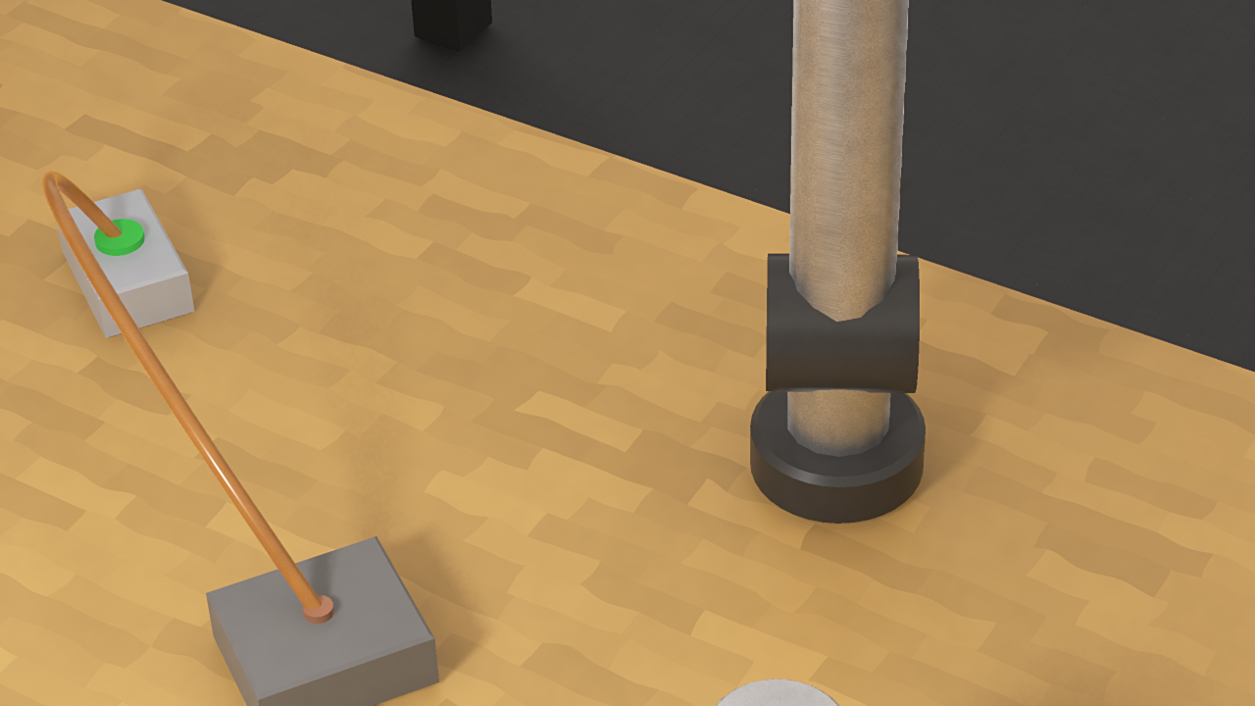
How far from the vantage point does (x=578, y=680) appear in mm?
1429

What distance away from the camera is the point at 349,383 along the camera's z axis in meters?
1.610

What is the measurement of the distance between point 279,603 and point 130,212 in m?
0.359

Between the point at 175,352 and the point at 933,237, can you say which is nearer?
the point at 175,352

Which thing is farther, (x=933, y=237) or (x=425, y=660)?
(x=933, y=237)

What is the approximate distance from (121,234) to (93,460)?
0.162 meters

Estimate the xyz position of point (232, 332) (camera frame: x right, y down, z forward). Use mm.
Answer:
(-235, -12, 1648)

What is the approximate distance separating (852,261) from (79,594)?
451 mm

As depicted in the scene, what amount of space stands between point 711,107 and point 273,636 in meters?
1.777

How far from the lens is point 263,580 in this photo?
1.437m

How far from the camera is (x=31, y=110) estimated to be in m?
1.826

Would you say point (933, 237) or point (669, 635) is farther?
point (933, 237)

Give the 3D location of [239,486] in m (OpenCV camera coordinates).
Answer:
(-0.197, 0.068, 1.408)

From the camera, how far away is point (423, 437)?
1573 mm

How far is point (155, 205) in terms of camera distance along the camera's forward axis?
174.4 centimetres

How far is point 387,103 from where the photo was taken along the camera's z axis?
1.822 meters

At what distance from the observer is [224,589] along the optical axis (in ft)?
4.702

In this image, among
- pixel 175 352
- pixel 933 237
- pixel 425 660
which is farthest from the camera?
pixel 933 237

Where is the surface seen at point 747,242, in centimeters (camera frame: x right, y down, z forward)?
(7.4, -6.8, 170.1)

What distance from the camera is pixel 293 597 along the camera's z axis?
1428 mm

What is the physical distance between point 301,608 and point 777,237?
0.434m

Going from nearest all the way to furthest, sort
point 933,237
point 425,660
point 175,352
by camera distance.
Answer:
1. point 425,660
2. point 175,352
3. point 933,237

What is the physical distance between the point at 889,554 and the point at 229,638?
0.356 metres
